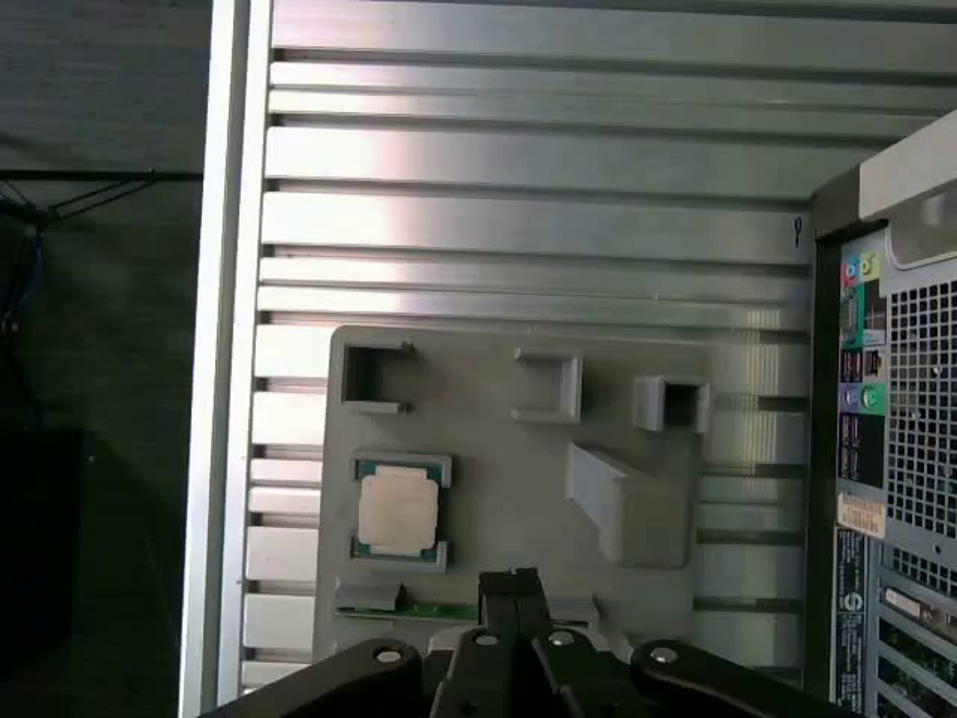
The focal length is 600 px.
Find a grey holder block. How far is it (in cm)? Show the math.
Location: (666, 403)
Endpoints: (633, 402), (709, 405)
Span in pixels = sqrt((709 - 633)**2 + (405 - 402)**2) = 76 px
Actual span ~ 4.2 cm
Depth = focal length * actual span / span in pixels = 600 * 4.2 / 76 = 33.2 cm
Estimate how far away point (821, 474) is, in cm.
33.2
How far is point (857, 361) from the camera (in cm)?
31.7
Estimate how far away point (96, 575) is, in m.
1.187
